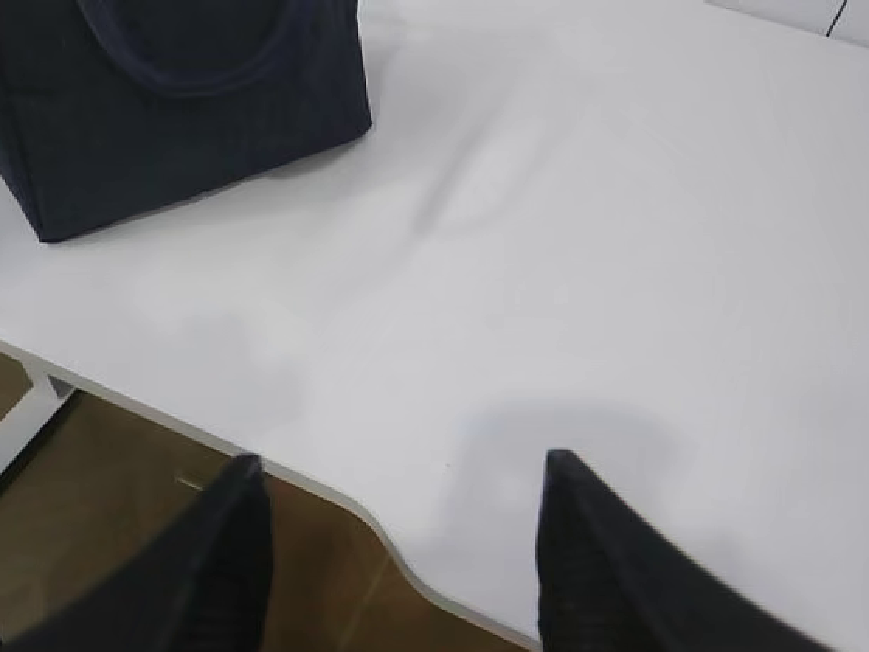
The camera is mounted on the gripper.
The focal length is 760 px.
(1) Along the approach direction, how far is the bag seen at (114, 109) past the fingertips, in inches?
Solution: 12.9 in
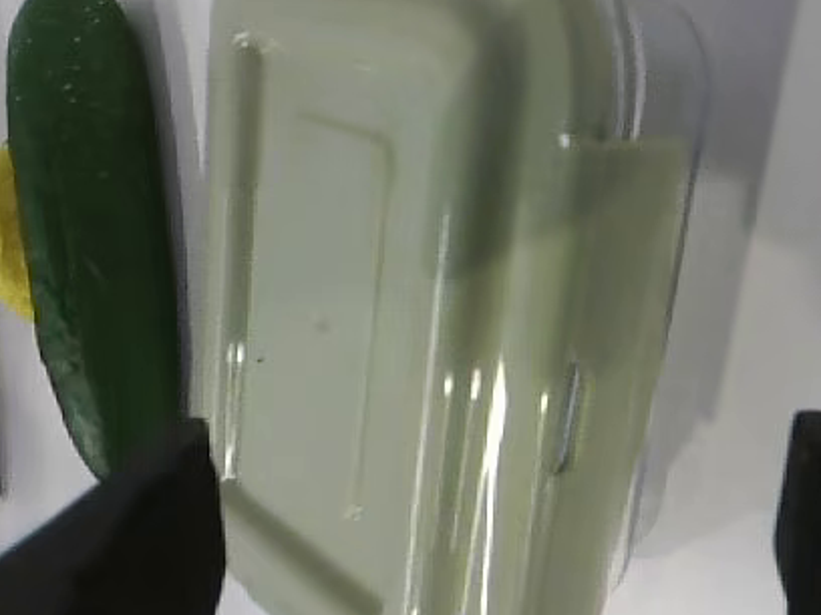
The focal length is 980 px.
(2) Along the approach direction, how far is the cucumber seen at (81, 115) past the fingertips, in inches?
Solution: 8.3 in
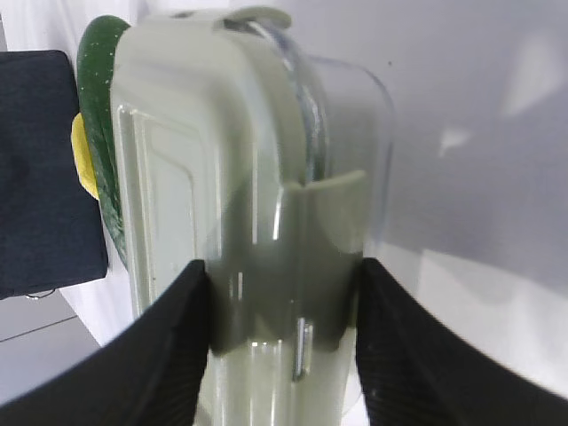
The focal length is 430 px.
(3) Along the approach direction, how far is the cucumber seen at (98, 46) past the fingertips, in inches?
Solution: 6.6 in
